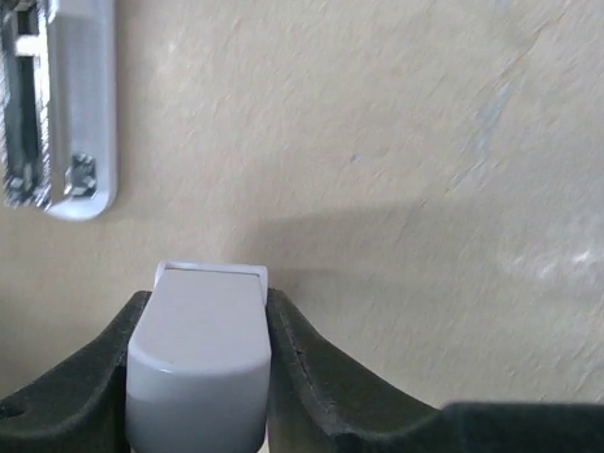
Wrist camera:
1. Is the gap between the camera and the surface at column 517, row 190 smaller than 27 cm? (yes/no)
Yes.
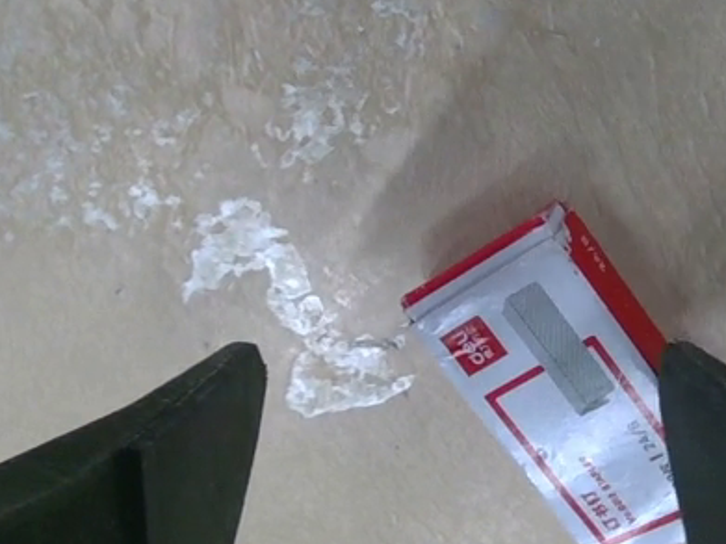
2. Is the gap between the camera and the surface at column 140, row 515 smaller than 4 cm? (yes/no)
No.
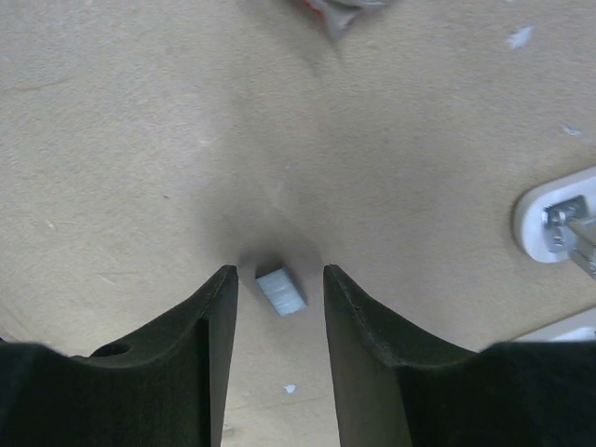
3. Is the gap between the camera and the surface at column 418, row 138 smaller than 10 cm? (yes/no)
No.
